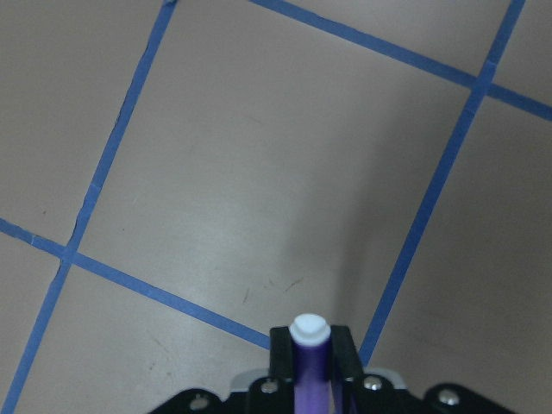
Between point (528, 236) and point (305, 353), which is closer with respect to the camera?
point (305, 353)

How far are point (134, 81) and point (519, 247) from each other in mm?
317

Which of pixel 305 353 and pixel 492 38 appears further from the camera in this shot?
pixel 492 38

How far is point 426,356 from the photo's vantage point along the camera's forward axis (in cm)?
30.3

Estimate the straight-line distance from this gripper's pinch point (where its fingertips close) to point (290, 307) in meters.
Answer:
0.149

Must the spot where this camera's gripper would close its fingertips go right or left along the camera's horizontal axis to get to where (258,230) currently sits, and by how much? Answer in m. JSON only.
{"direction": "left", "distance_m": 0.028}

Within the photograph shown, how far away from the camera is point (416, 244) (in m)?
0.301

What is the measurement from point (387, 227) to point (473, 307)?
0.289 feet

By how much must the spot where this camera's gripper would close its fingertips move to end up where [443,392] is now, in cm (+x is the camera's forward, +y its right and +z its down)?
(-5.4, 3.1, -0.8)

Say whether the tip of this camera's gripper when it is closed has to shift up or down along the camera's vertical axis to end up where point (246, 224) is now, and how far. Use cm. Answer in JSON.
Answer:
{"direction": "up", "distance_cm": 4.5}

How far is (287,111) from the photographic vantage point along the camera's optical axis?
0.303 m

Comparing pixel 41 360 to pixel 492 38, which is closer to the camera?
pixel 492 38

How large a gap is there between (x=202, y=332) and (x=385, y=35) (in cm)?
26.5

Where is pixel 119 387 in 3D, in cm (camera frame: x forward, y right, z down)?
(31.7, -12.6, 14.2)

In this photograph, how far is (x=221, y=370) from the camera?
0.312m

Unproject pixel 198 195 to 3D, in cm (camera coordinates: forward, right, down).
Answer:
(30.9, -6.1, -1.0)

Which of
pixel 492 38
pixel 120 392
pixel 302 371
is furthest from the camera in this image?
pixel 120 392

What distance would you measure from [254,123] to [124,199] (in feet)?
0.384

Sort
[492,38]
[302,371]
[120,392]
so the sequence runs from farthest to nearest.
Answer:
[120,392], [492,38], [302,371]

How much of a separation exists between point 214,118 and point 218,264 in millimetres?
112

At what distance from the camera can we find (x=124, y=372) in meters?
0.316

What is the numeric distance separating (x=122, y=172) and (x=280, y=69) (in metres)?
0.146

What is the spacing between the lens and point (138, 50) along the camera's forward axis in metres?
0.308

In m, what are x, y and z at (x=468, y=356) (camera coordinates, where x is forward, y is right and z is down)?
(0.301, 0.144, 0.112)

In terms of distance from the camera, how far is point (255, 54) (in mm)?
304

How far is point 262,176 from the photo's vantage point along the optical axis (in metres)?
0.306

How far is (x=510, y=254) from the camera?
0.297 meters
